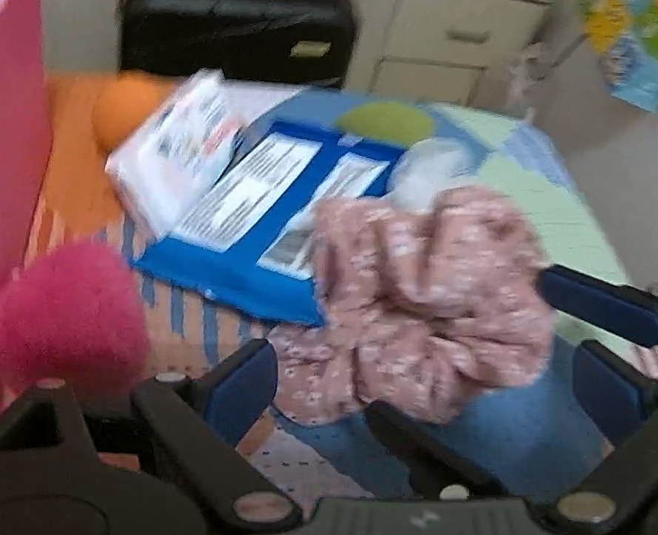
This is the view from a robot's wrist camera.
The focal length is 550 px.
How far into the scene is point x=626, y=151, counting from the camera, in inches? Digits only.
34.6
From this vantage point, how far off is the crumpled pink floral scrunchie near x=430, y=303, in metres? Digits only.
0.183
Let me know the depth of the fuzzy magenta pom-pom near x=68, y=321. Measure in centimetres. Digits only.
17.1
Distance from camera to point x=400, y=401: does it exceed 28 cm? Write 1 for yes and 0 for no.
0
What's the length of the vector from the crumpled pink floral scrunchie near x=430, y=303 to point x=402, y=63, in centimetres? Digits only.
103.8
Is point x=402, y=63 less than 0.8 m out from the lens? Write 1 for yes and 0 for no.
0
